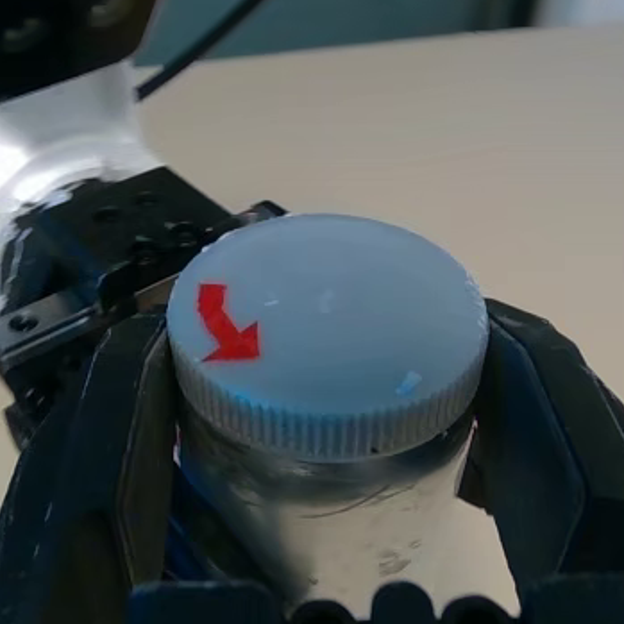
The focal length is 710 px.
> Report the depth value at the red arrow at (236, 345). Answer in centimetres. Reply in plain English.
Along the camera's viewing axis, the red arrow at (236, 345) is 10.6 cm out.
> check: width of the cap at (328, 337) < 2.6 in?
Yes
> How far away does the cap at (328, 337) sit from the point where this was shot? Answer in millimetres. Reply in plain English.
Looking through the camera, the cap at (328, 337) is about 106 mm away.
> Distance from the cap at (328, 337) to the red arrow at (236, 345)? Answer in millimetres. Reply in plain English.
The 3D distance between the red arrow at (236, 345) and the cap at (328, 337) comes to 14 mm.
